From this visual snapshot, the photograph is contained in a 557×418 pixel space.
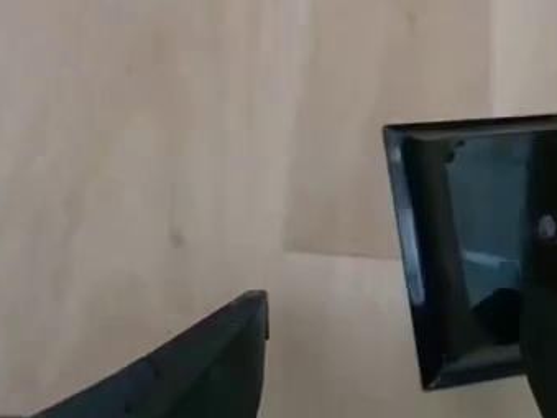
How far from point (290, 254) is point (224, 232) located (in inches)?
0.60

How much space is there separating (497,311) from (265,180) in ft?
0.196

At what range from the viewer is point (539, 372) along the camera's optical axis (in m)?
0.090

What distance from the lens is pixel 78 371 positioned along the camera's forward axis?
0.112 m

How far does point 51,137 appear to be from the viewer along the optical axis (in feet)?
0.400

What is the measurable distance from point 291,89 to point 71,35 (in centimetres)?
5.1

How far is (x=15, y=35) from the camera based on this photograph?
0.126m

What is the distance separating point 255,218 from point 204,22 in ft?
0.160

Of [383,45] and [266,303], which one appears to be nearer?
[266,303]

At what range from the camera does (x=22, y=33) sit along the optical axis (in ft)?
0.414

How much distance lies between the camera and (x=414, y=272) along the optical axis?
0.118m

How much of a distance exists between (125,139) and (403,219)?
0.065 metres

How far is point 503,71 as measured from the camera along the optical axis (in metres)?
0.131

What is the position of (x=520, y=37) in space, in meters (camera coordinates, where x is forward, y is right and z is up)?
(0.133, 0.063, 0.045)

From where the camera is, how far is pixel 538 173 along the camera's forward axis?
120mm

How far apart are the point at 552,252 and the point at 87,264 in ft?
0.338

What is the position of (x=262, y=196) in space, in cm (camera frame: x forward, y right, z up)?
(12.2, -0.3, 0.3)

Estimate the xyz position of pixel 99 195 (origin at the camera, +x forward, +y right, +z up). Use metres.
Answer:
(0.120, -0.038, 0.003)

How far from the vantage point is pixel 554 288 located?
0.373 feet

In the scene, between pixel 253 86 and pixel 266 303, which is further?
pixel 253 86
